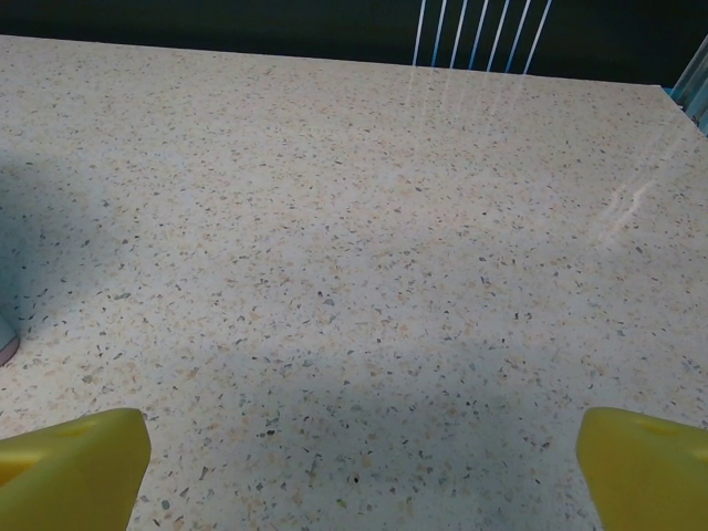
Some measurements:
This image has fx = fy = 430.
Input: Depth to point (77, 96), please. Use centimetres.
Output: roughly 33.0 centimetres
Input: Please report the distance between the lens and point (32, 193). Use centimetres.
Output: roughly 25.6 centimetres
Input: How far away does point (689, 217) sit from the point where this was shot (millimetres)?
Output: roughly 279 millimetres
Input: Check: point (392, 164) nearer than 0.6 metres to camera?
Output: yes
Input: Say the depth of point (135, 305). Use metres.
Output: roughly 0.207 metres
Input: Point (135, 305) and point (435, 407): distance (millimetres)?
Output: roughly 148 millimetres
